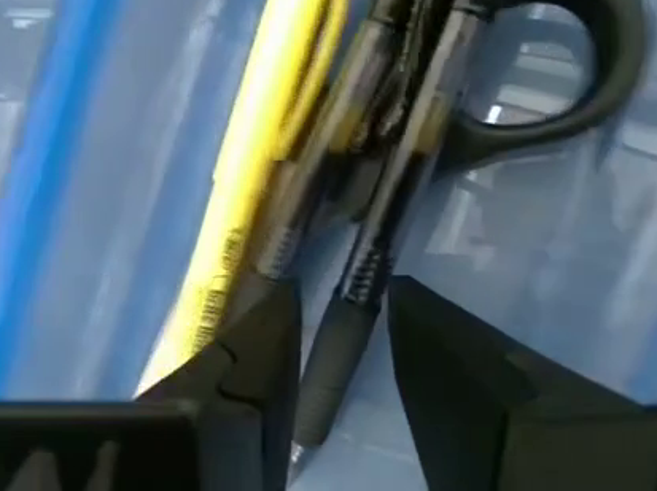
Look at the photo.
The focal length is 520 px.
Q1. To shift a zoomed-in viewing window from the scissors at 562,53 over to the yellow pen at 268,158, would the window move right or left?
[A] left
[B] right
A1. [A] left

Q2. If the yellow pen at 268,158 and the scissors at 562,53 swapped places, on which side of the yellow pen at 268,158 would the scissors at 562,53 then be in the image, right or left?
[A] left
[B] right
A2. [A] left

